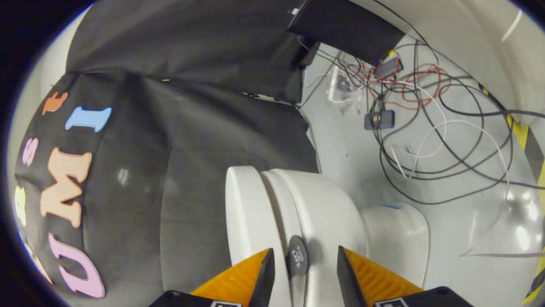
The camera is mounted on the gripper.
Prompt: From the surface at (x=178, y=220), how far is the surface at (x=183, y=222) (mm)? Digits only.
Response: 24

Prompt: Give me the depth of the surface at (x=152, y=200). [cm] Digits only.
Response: 65.0

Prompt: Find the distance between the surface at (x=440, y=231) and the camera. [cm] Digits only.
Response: 26.6

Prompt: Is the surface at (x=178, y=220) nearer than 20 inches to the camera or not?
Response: nope

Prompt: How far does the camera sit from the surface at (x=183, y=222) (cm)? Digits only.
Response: 65.0

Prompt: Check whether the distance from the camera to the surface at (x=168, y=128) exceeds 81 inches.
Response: nope

